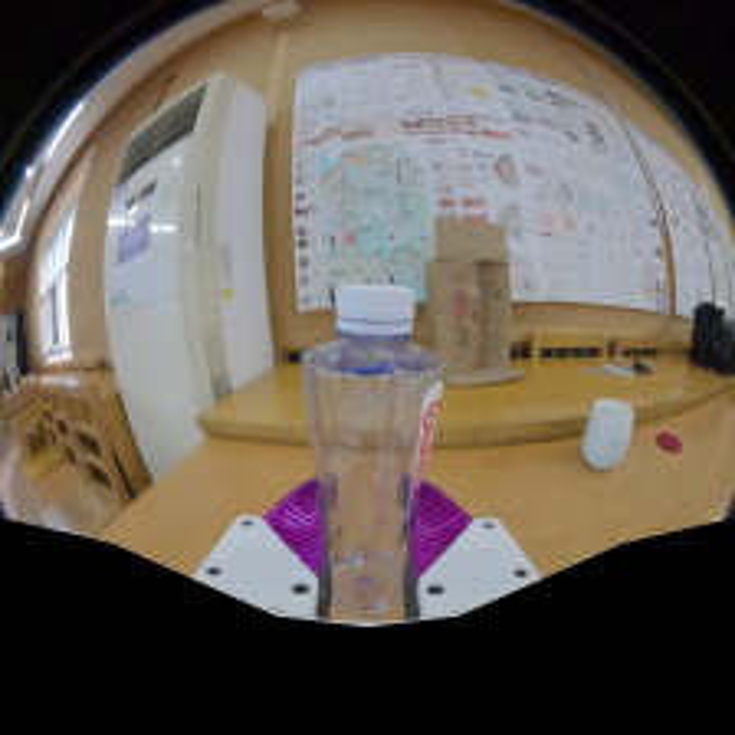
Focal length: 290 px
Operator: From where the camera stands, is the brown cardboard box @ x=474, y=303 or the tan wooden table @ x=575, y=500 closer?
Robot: the tan wooden table
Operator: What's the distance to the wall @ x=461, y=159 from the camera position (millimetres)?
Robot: 748 millimetres
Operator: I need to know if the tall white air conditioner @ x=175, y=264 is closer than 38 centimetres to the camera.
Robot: no
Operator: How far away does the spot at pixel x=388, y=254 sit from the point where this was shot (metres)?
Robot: 0.877 metres
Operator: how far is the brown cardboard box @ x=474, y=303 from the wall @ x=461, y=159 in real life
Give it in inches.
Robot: 21.9 inches
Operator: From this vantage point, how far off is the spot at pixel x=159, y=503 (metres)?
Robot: 0.316 metres
